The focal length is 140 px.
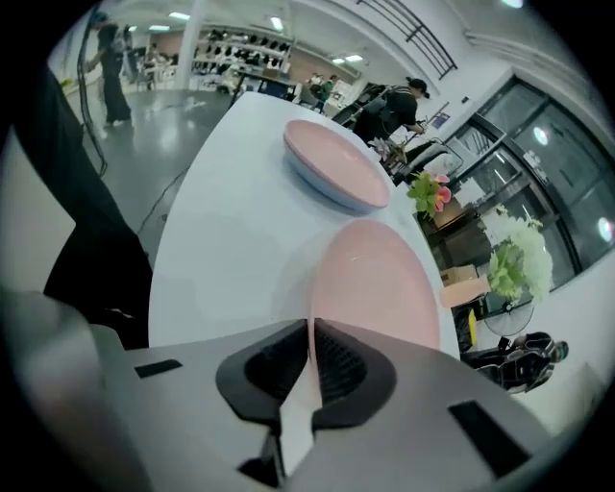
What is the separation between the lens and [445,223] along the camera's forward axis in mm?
2508

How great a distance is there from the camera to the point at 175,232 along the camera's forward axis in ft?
0.421

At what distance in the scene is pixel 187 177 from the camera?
0.158 m
